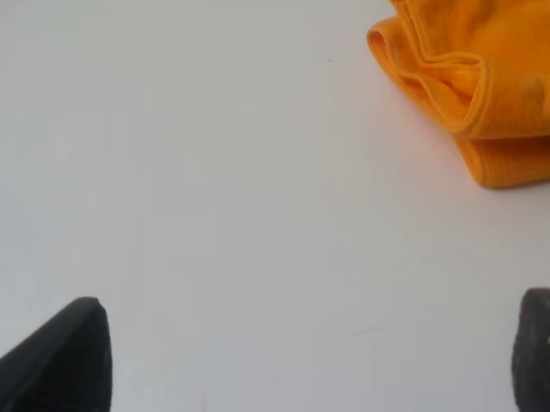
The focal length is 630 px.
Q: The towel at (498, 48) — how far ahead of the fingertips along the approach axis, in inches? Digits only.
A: 14.7
